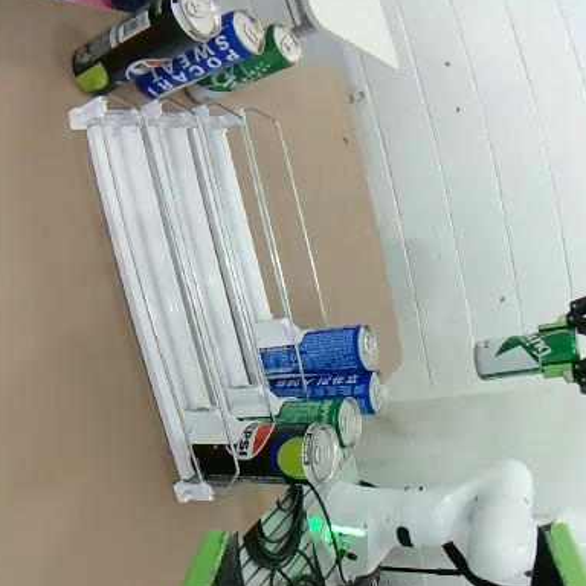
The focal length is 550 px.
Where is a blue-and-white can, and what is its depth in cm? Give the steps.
Pixel: (339, 348)
Opposite edges: (261, 354), (377, 347)
Apparent size = √((377 - 261)² + (354 - 347)²) = 116 px
Real size ≈ 13.3 cm
Depth = focal length × real size / apparent size = 550 × 13.3 / 116 = 63.1 cm
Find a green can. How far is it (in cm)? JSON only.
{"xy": [281, 54], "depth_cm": 50.5}
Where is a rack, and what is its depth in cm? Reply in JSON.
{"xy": [203, 318], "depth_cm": 55.8}
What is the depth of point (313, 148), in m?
0.836
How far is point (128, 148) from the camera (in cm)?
47.9
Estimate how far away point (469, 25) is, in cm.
158.6
